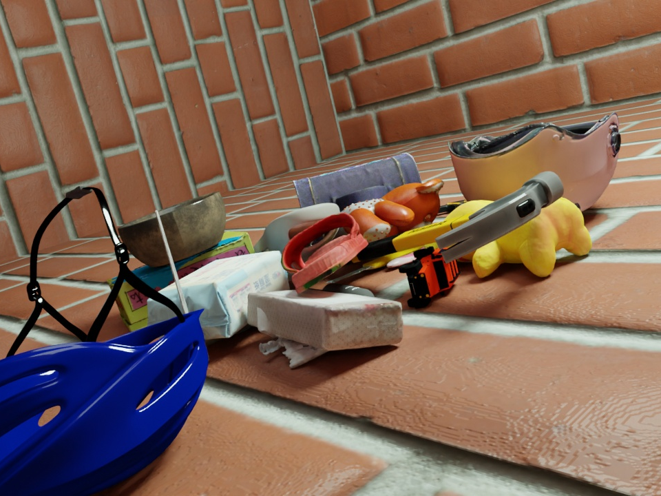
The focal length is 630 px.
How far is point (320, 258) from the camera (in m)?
0.728
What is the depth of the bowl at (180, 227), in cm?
95.2
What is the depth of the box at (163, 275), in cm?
98.9
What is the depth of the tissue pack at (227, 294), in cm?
78.9
